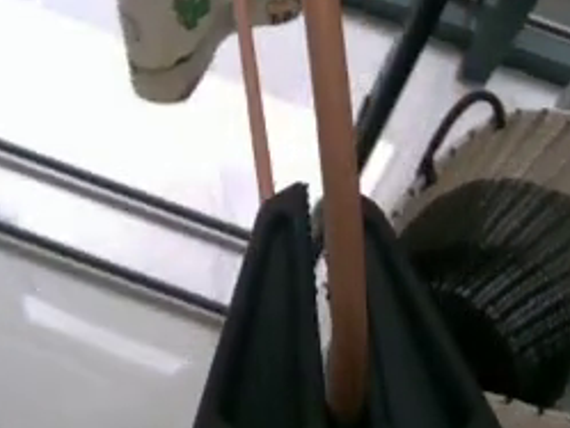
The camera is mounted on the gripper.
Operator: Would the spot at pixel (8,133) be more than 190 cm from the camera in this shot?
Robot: No
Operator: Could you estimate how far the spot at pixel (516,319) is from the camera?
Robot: 114.0 cm
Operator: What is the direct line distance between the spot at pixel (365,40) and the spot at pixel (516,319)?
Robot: 59.9 cm
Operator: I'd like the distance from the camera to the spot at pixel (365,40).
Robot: 141.9 cm
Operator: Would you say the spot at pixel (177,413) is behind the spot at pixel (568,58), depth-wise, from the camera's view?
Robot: No
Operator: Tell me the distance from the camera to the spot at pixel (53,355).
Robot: 106.7 cm
